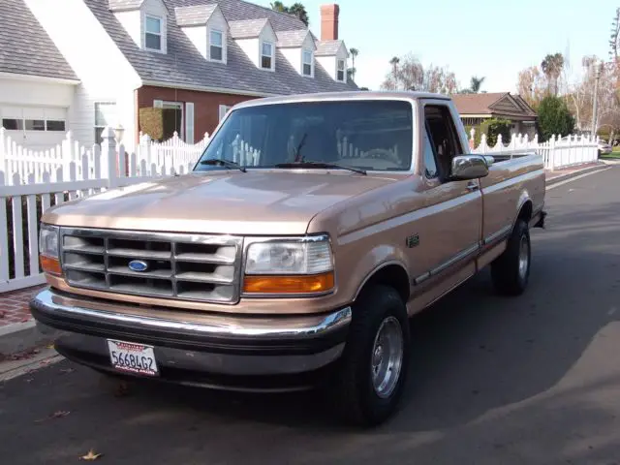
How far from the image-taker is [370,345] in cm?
371

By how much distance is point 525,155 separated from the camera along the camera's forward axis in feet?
25.9

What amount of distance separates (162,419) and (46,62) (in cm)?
2039

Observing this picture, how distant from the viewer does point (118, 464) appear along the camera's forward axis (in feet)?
11.7

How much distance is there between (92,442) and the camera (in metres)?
3.85

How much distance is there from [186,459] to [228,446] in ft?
0.84

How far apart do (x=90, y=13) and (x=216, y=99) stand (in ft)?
18.2

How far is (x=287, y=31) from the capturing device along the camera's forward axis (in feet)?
109

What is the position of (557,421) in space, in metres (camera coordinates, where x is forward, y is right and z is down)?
(4.07, 1.52, 1.16)

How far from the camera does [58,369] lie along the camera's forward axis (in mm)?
5082

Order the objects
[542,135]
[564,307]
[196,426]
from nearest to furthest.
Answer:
1. [196,426]
2. [564,307]
3. [542,135]

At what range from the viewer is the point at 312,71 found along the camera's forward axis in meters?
33.0

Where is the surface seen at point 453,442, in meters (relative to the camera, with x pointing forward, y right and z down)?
(3.80, 0.83, 1.20)

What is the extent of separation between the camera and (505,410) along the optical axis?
13.9 ft

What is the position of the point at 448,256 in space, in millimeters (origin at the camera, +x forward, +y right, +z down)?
(4957, 1032, 177)

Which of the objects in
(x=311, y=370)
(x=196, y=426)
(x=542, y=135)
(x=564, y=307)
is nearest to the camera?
(x=311, y=370)

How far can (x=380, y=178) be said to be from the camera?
444 cm

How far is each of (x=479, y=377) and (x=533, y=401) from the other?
1.64ft

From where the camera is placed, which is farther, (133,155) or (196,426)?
(133,155)

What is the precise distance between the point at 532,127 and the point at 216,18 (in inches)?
1623

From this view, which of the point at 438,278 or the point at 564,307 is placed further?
the point at 564,307

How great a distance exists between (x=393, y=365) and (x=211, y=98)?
73.2 feet

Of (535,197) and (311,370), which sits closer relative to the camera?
(311,370)
